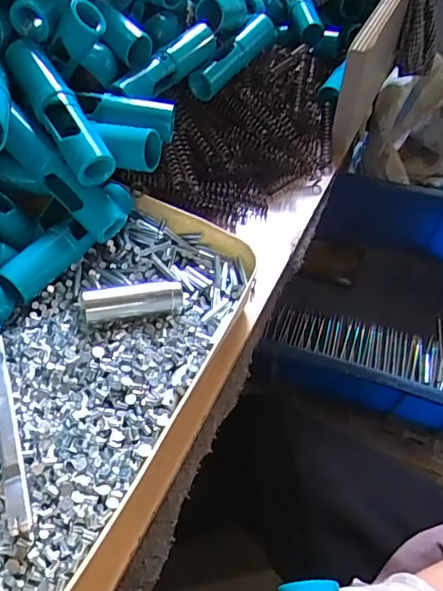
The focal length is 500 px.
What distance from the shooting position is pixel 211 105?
20.13 inches

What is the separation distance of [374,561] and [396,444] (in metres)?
0.281

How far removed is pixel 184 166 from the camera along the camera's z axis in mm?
458

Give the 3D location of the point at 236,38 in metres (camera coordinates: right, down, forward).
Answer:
(0.014, -0.252, 0.511)

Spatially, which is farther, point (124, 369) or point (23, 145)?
point (23, 145)

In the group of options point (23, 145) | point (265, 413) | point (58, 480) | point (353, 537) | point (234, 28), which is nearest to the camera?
point (58, 480)

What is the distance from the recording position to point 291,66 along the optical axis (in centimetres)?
53.2

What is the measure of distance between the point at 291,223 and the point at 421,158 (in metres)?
0.689

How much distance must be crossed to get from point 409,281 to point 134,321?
57.0 centimetres

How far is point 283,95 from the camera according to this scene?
20.90 inches

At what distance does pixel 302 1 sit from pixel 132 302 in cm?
47.5

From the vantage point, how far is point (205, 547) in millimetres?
785

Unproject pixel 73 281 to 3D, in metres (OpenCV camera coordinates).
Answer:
(-0.111, -0.010, 0.376)

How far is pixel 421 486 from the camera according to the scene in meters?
0.503

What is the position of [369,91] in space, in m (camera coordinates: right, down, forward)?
(0.174, -0.239, 0.612)

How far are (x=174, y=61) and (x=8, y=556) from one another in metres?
0.401

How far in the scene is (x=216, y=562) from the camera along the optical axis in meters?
0.783

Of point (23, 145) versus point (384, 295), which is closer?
point (23, 145)

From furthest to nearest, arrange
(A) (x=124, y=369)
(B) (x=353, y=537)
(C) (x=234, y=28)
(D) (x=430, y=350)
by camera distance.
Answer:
(D) (x=430, y=350) > (C) (x=234, y=28) > (B) (x=353, y=537) > (A) (x=124, y=369)

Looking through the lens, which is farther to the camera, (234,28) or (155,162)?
(234,28)

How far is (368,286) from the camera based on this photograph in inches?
31.60

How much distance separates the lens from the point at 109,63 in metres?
0.443

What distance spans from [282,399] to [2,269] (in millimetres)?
432
